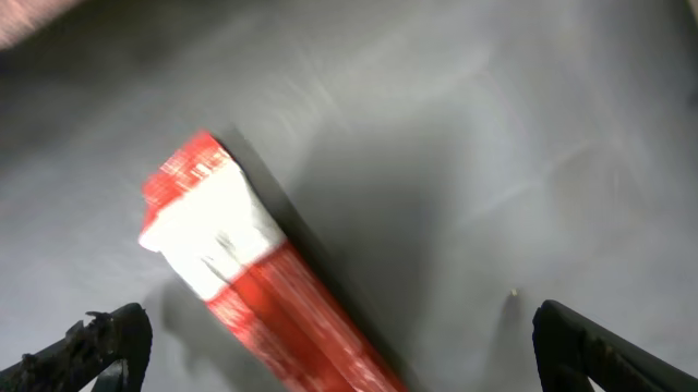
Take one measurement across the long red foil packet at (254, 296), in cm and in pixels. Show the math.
True size ≈ 2.7 cm
Endpoints: (221, 322), (302, 261)
Size in pixels = sqrt((302 - 221)^2 + (322 - 261)^2) = 101 px
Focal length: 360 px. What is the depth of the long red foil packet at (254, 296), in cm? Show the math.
Depth = focal length * true size / size in pixels = 360 * 2.7 / 101 = 9.6 cm
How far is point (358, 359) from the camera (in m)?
0.099
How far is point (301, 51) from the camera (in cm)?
9.4
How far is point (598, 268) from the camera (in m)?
0.110
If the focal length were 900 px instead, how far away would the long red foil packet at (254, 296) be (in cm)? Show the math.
Depth = focal length * true size / size in pixels = 900 * 2.7 / 101 = 24.1 cm
